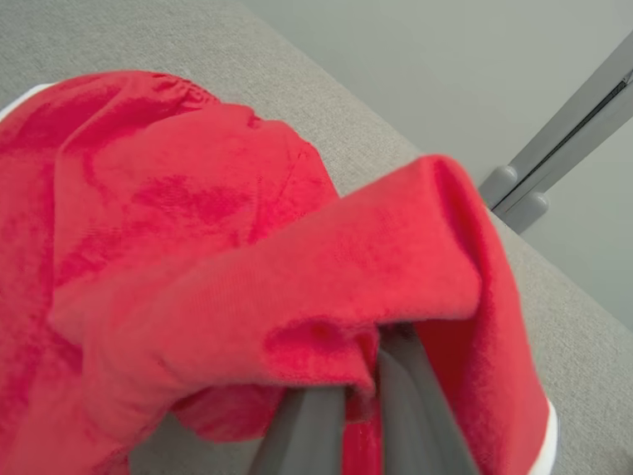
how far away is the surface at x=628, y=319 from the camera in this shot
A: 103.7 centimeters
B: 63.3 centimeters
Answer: B
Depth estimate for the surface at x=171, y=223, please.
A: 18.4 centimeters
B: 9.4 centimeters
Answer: A
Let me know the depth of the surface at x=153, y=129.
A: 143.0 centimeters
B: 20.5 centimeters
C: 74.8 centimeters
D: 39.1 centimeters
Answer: B
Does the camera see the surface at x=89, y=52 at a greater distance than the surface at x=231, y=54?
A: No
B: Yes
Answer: A
